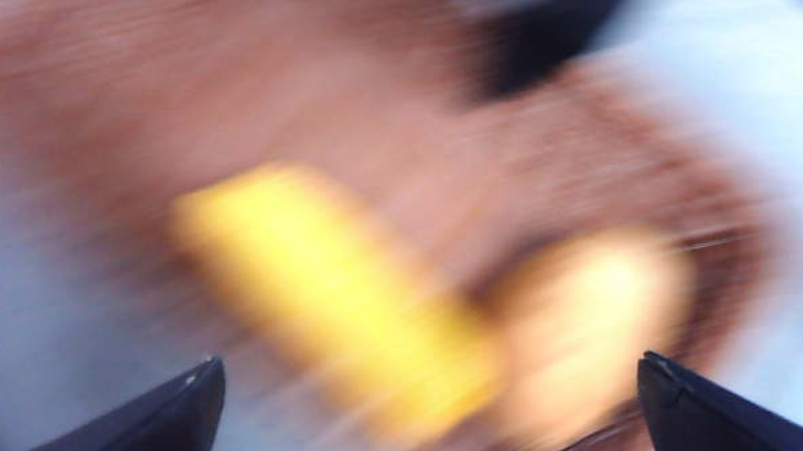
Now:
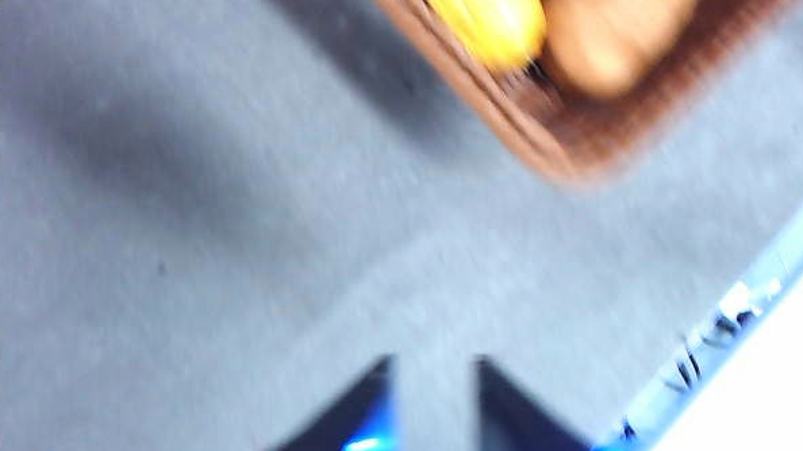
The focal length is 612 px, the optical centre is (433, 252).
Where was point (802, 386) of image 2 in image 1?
out of view
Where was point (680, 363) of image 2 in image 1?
out of view
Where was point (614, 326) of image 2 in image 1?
out of view
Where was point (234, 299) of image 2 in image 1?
out of view
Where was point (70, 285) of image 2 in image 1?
out of view
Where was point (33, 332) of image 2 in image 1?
out of view
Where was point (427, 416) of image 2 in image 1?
out of view
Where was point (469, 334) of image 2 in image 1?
out of view
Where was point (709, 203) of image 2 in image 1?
hidden
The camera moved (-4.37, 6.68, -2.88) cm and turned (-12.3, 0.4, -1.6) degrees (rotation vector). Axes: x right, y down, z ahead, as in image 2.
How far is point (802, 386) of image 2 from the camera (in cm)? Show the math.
In image 1: out of view, so can't triangulate
Estimated depth ~ 43.0 cm
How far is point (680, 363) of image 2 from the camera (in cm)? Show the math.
In image 1: out of view, so can't triangulate
Estimated depth ~ 40.8 cm
